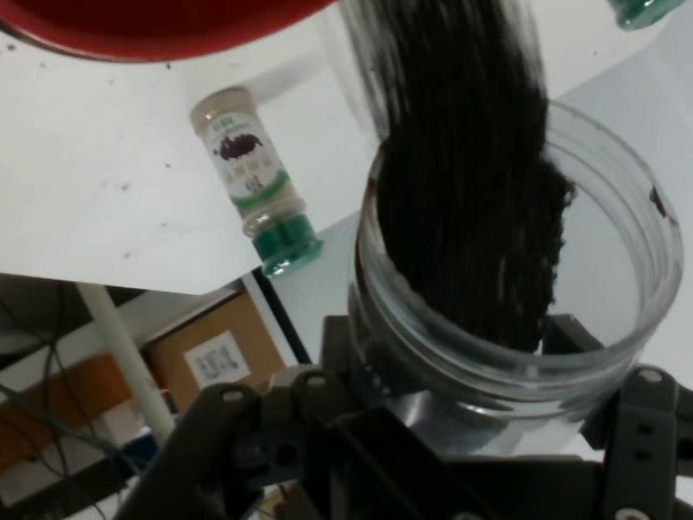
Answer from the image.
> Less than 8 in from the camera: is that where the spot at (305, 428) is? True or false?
True.
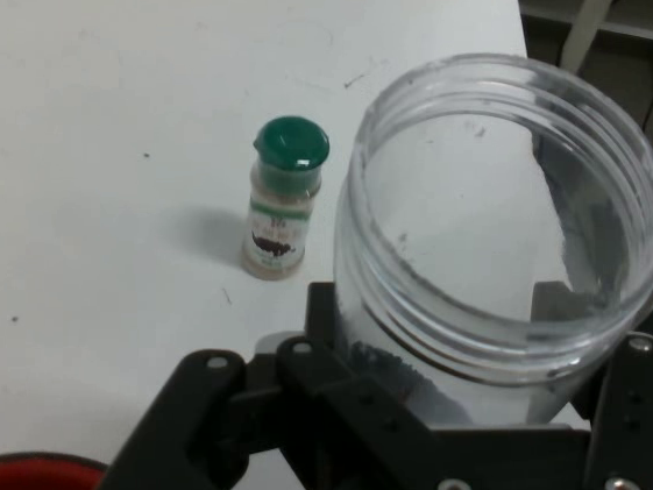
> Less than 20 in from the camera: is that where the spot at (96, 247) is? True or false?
True.
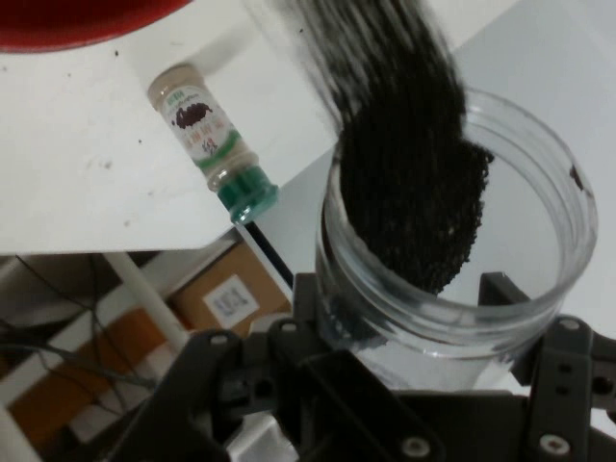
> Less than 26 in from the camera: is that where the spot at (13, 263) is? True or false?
False.
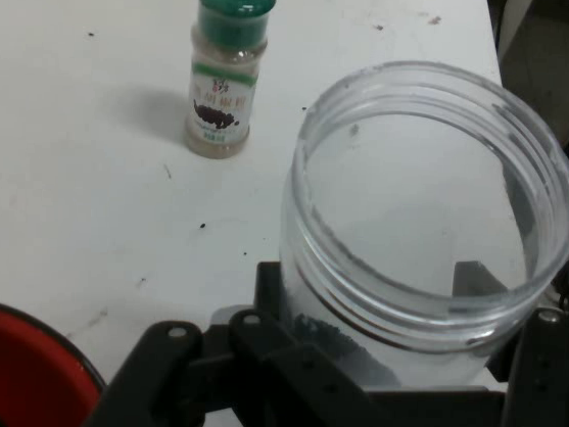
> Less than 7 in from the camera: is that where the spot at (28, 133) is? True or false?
False.
